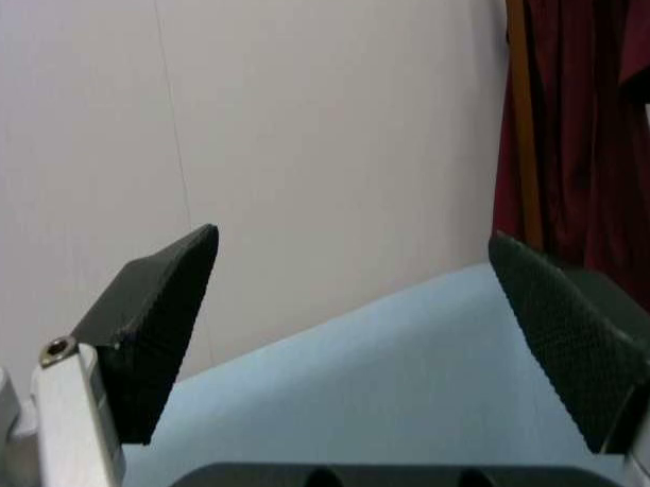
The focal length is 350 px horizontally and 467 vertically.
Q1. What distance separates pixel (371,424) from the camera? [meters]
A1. 0.559 m

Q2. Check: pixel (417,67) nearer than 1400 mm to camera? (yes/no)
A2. yes

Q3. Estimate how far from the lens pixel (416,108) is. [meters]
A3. 0.752 m

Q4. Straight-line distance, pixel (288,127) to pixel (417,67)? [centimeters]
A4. 32.2 cm

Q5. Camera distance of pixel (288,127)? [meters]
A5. 0.636 m

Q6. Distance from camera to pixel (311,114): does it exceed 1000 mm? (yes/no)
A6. no

